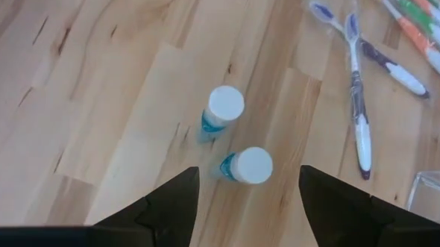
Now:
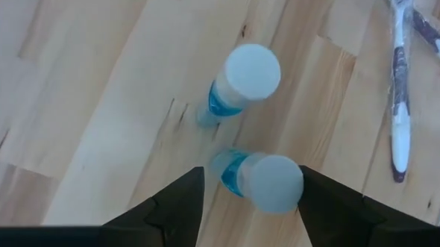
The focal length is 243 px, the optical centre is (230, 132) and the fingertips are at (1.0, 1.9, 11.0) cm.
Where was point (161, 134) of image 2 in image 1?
[171, 149]
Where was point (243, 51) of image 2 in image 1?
[218, 91]
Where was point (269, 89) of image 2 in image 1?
[237, 113]
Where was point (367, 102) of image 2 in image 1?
[333, 116]
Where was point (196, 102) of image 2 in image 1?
[196, 124]
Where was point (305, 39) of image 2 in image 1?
[278, 71]
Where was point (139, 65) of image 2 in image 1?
[153, 99]
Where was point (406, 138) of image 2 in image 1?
[368, 142]
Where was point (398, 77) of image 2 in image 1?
[356, 94]
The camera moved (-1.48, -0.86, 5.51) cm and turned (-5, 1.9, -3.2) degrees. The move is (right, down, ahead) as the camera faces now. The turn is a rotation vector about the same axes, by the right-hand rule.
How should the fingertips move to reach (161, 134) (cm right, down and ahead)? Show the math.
In image 1: (171, 149)
Lens distortion: small
With the camera's turn undone = (171, 149) rotated by (5, -1.9, 3.2) degrees = (162, 124)
Shift in y = 124 - 134 = -10 px
Pixels from centre = 124 - 132 = -8 px
Depth = (focal length * move down - pixels from centre * move ahead) / shift = (243 * (-0.86) - (-8) * 5.51) / (-10) = (-208.98 - (-44.08)) / (-10) = -164.9 / (-10) = 16.5 cm
Right of the camera = (x - centre x) * depth / focal length = (161 - 230) * 16.5 / 243 = -4.7 cm
Down from the camera = (y - centre y) * depth / focal length = (134 - 132) * 16.5 / 243 = 0.1 cm
Offset = (right, down, depth) - fingertips = (-4.7, 0.1, 16.5) - (1.0, 1.9, 11.0) = (-5.7, -1.8, 5.5) cm
Would the fingertips close on that exact spot? no
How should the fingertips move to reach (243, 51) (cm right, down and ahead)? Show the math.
In image 1: (218, 91)
Lens distortion: small
With the camera's turn undone = (218, 91) rotated by (5, -1.9, 3.2) degrees = (213, 68)
Shift in x = 213 - 243 = -30 px
Pixels from centre = 213 - 230 = -17 px
Depth = (focal length * move right - pixels from centre * move ahead) / shift = (243 * (-1.48) - (-17) * 5.51) / (-30) = (-359.64 - (-93.67)) / (-30) = -265.97 / (-30) = 8.9 cm
Right of the camera = (x - centre x) * depth / focal length = (243 - 230) * 8.9 / 243 = 0.5 cm
Down from the camera = (y - centre y) * depth / focal length = (51 - 132) * 8.9 / 243 = -3.0 cm
Offset = (right, down, depth) - fingertips = (0.5, -3.0, 8.9) - (1.0, 1.9, 11.0) = (-0.5, -4.9, -2.1) cm
Would the fingertips close on that exact spot? no
